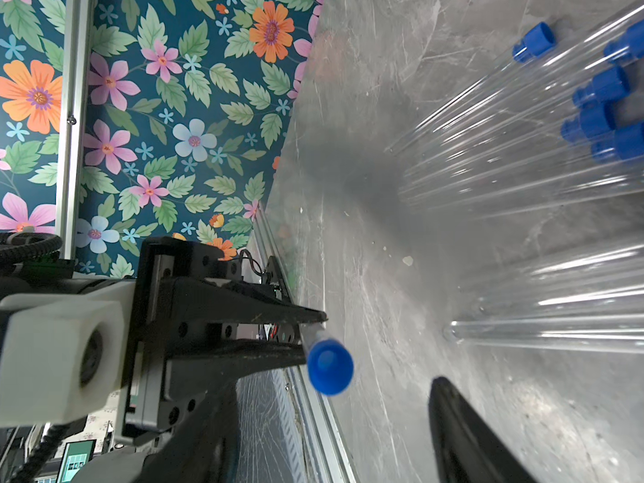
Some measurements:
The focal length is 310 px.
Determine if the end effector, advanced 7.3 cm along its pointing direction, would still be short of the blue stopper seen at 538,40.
yes
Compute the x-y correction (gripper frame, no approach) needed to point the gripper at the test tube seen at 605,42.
The in-plane displacement from the gripper axis to the test tube seen at 605,42 amounts to 15.1 cm right and 9.5 cm up.
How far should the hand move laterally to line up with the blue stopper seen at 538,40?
Around 12.9 cm right.
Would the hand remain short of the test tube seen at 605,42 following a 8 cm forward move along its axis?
yes
